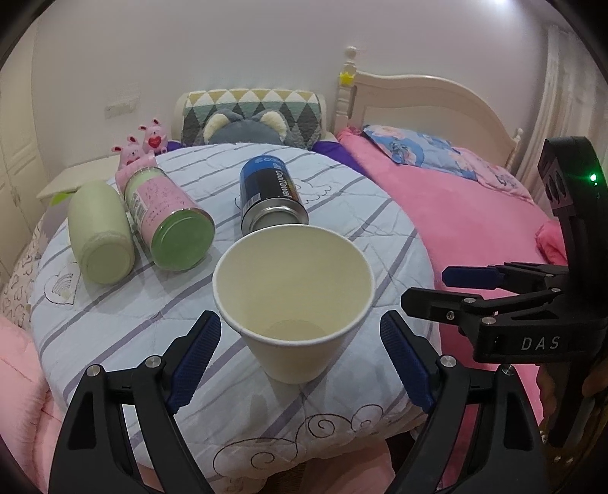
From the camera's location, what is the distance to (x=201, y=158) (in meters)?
0.400

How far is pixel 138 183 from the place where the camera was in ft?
0.669

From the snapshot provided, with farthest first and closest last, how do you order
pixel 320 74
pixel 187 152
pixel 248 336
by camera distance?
pixel 320 74
pixel 187 152
pixel 248 336

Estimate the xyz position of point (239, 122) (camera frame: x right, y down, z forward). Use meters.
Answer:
(-0.243, -0.521, 0.845)

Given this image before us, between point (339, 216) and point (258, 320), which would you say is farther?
point (339, 216)

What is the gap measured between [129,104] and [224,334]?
1440 mm

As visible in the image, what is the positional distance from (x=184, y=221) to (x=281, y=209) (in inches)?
3.32

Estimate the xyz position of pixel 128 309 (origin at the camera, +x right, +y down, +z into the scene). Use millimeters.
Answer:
(-149, 52, 160)

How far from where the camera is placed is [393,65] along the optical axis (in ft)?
3.015

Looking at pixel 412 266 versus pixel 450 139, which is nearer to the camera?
pixel 412 266

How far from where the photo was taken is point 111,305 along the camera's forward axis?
158 millimetres

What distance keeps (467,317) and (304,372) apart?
0.293 ft

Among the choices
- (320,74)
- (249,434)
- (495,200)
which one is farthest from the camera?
(320,74)

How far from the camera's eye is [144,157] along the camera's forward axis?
266mm

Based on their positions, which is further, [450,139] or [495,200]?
[450,139]

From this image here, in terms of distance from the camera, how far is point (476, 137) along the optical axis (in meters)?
1.188

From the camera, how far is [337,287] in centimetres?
12.9

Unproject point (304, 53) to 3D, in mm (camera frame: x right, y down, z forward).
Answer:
(25, -980, 866)

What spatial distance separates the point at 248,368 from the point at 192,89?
1302 millimetres

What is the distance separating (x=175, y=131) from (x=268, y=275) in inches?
43.88

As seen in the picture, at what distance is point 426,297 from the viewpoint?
0.394ft

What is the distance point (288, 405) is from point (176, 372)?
0.094 m

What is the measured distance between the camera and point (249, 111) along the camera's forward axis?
90.5cm
